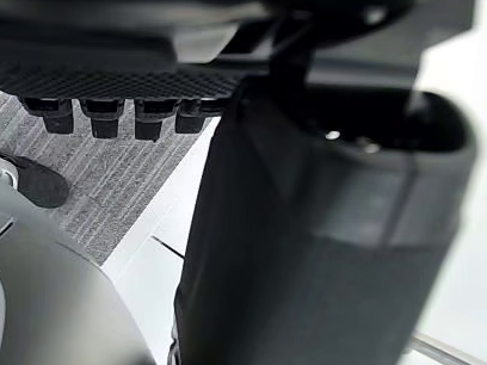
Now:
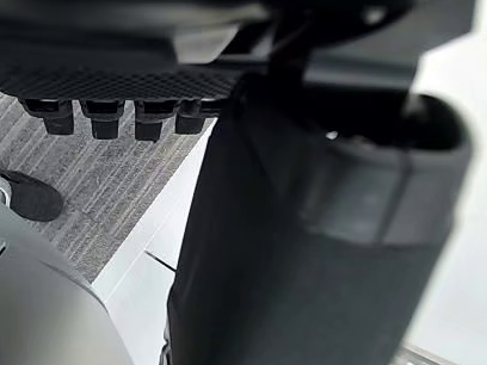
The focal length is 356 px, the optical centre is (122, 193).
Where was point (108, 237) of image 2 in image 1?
[115, 222]
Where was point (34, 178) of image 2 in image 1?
[40, 163]
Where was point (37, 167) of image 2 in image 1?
[44, 151]
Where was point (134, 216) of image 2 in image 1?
[142, 201]
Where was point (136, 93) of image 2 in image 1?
on the gripper
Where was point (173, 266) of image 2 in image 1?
[181, 253]
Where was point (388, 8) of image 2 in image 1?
on the gripper
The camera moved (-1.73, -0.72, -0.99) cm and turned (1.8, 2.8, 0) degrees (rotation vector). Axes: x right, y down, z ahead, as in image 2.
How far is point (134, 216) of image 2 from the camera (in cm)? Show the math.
In image 1: (142, 201)
Lens distortion: small
Without the rotation = (142, 201) rotated by (-1.8, -2.8, 0) degrees = (125, 212)
Disparity in x = 125 - 134 = -9 px, too small to triangulate
Depth by eye ≈ 68.6 cm
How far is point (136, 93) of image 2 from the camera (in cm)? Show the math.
In image 1: it moves with the camera, so can't triangulate
Depth by eye ≈ 8.2 cm
